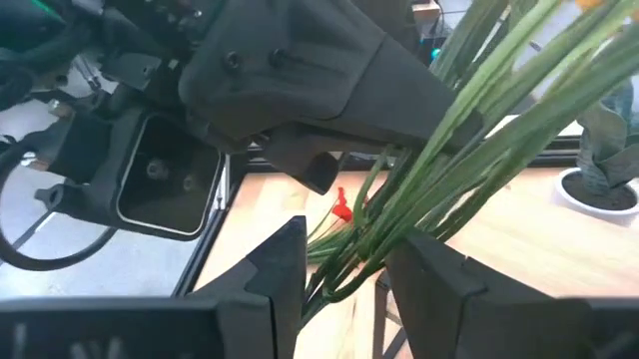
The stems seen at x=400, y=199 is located 0.9 inches from the end effector's fingertips.
